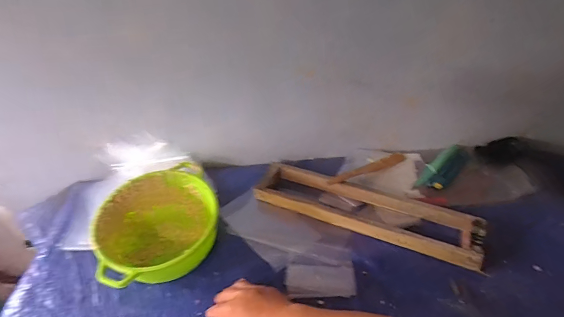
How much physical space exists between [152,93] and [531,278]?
2.535 ft

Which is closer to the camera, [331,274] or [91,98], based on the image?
[331,274]

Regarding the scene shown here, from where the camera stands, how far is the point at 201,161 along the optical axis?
0.840 metres

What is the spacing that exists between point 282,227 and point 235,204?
116mm

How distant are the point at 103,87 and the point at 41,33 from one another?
0.446ft

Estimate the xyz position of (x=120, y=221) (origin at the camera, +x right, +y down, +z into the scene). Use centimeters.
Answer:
(-29.9, 11.7, 65.8)

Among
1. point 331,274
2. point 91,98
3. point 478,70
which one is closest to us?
point 331,274

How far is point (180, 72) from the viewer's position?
71.8 centimetres

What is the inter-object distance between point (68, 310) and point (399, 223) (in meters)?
0.616

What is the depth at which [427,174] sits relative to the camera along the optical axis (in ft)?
2.510

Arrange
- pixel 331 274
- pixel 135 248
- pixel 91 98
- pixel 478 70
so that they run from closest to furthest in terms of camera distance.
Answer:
pixel 331 274 → pixel 135 248 → pixel 91 98 → pixel 478 70

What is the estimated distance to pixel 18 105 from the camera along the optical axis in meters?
0.724

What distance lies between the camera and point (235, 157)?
0.822 meters

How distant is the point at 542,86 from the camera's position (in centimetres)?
71.3

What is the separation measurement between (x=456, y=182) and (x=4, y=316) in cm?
87.0

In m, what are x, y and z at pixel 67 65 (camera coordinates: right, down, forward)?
(-0.412, -0.177, 0.681)

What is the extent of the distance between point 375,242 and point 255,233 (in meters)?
0.225

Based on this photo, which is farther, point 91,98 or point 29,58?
point 91,98

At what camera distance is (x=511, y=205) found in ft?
2.236

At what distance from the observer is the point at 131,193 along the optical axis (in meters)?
0.675

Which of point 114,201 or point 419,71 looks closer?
point 114,201

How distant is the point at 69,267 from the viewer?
0.657m

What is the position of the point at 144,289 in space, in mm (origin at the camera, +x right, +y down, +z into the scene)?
(-240, 228, 621)
